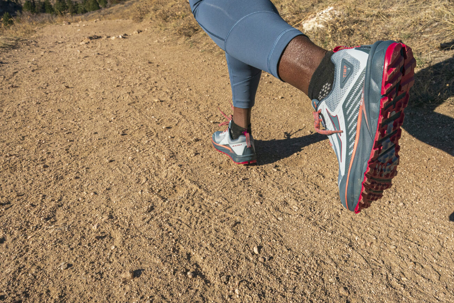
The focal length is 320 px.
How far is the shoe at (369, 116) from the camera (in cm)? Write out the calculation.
Opposite edges: (382, 40), (351, 211)
Physical span parallel to the image plane ~ 28.1 cm
Span in pixels = sqrt((382 - 351)**2 + (211 - 40)**2) = 174 px
Distance = focal length * physical span / span in pixels = 320 * 28.1 / 174 = 51.7 cm
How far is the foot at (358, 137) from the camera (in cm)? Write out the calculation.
Opposite edges: (381, 40), (350, 210)
Physical span parallel to the image plane ~ 28.0 cm
Span in pixels = sqrt((381 - 350)**2 + (210 - 40)**2) = 173 px
Distance = focal length * physical span / span in pixels = 320 * 28.0 / 173 = 51.8 cm
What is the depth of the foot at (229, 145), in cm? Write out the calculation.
Opposite edges: (214, 132), (256, 162)
Physical span parallel to the image plane ~ 18.9 cm
Span in pixels = sqrt((256 - 214)**2 + (162 - 132)**2) = 52 px
Distance = focal length * physical span / span in pixels = 320 * 18.9 / 52 = 116.3 cm
